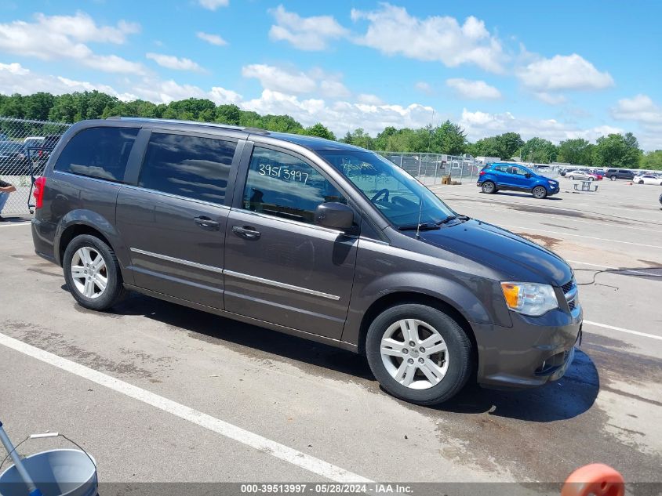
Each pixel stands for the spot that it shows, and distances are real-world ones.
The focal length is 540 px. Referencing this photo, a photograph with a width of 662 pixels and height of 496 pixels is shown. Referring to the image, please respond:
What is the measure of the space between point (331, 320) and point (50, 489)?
227cm

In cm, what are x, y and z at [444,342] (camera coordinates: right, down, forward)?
(80, 67, 386)

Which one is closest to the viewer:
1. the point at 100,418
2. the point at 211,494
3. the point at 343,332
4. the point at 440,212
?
the point at 211,494

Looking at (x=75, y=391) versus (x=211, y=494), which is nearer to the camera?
(x=211, y=494)

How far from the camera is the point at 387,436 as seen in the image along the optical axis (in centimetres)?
354

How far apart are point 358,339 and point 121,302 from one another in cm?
307

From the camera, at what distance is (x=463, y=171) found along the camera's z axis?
39006 mm

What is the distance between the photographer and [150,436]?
3359 millimetres

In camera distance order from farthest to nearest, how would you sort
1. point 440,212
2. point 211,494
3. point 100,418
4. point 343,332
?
point 440,212
point 343,332
point 100,418
point 211,494

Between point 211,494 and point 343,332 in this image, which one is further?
point 343,332

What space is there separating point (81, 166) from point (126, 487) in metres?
3.74

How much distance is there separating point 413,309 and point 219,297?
5.77ft

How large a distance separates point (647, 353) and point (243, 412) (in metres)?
4.21

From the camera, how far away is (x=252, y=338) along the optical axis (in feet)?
17.0

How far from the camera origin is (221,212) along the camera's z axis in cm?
463

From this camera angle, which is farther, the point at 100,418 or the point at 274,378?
the point at 274,378

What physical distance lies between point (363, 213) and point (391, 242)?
1.06ft

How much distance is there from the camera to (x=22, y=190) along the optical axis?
16.4 m

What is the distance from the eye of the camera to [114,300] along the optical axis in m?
5.44

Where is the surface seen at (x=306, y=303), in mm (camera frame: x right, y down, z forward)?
(-196, 442, 4324)

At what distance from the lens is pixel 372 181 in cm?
469

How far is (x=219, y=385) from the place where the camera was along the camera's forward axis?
410cm

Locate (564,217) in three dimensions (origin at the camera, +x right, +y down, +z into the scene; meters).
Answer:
(7.97, -1.04, 18.58)
